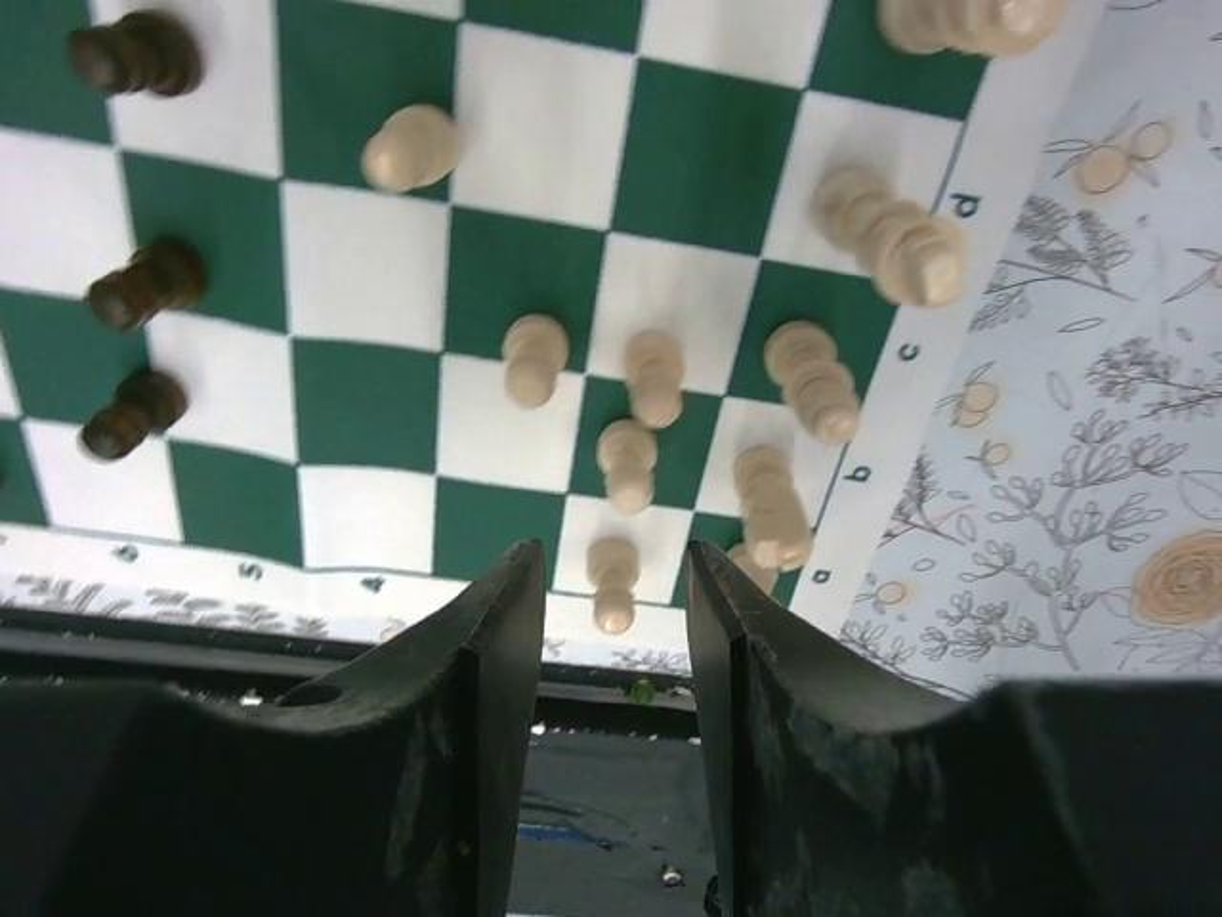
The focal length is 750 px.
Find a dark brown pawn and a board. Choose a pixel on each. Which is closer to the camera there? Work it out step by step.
Dark brown pawn: pixel (149, 402), depth ≈ 18.5 cm
Board: pixel (350, 467), depth ≈ 20.6 cm
Comparison: 18.5 < 20.6
Answer: dark brown pawn
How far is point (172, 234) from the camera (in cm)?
17.3
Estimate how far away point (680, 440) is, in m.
0.20
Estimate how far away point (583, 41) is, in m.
0.15
